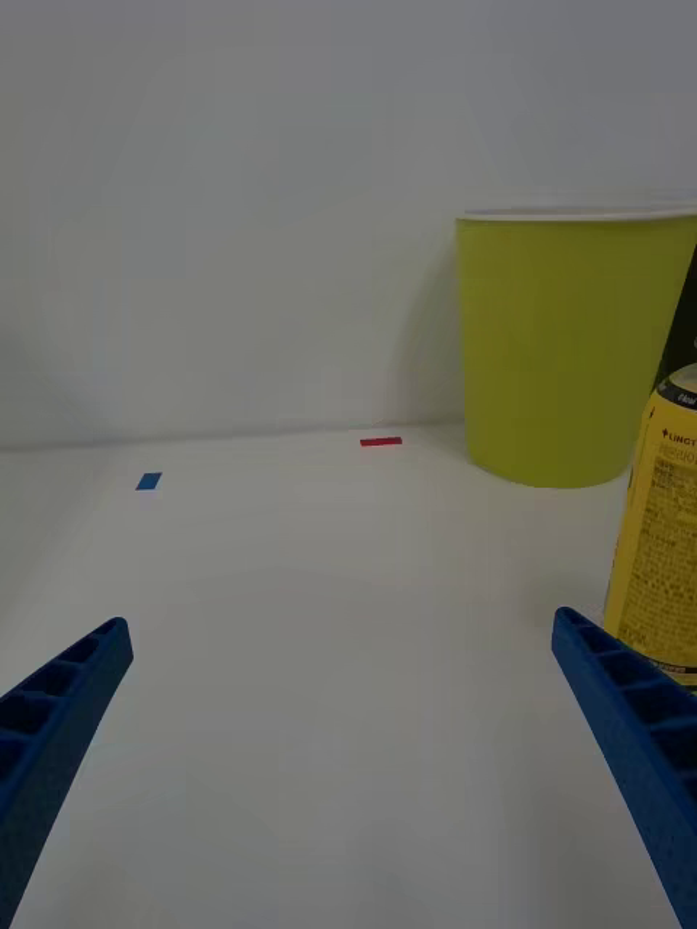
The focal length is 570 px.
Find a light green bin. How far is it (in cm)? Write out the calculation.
Location: (562, 346)
Endpoints: (463, 350), (661, 348)
Apparent size = √((661 - 463)² + (350 - 348)²) = 198 px
True size ≈ 16.2 cm
Depth = focal length · true size / apparent size = 570 · 16.2 / 198 = 46.6 cm
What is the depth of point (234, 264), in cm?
57.2
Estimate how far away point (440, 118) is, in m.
0.521
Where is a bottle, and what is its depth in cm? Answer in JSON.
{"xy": [652, 595], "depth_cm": 28.4}
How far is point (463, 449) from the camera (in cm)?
60.1
